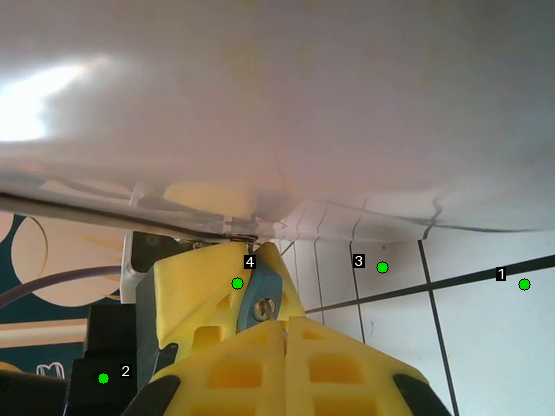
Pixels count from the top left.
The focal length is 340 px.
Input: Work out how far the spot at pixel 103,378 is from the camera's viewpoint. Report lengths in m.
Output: 0.140 m.
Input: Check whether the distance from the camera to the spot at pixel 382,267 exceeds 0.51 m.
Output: No.
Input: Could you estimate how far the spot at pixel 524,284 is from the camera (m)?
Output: 0.128 m.
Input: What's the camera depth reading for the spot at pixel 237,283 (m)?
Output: 0.109 m.
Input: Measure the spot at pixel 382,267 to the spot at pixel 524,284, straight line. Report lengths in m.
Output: 0.112 m.
